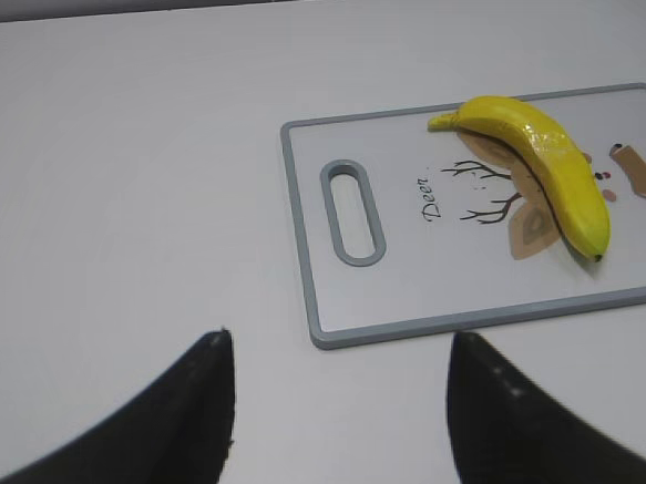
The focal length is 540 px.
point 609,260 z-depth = 0.399 metres
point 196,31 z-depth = 0.605 metres
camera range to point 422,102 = 0.518 metres
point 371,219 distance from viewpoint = 0.429 metres
